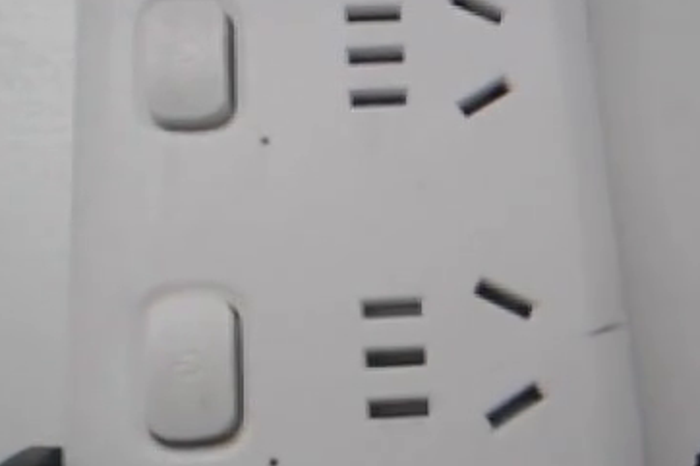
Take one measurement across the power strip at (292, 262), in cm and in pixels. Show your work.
Physical size ~ 6.8 cm
Opposite edges: (74, 262), (615, 262)
Size in the image = 615 - 74 = 541 px
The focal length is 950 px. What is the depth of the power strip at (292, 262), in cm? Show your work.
Depth = focal length * physical size / size in the image = 950 * 6.8 / 541 = 11.9 cm
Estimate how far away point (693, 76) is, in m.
0.16
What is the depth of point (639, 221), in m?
0.15
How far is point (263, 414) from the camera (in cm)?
11.3
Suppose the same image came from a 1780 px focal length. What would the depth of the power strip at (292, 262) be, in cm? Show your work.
Depth = focal length * physical size / size in the image = 1780 * 6.8 / 541 = 22.4 cm
